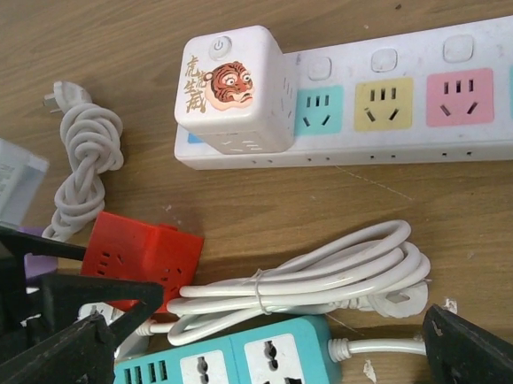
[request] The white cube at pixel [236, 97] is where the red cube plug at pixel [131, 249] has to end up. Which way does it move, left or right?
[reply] right
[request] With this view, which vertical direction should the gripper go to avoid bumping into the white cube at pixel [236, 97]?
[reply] down
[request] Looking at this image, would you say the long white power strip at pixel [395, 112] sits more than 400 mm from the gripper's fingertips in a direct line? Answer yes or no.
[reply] no
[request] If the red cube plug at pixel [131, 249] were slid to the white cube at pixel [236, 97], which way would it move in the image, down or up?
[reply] up
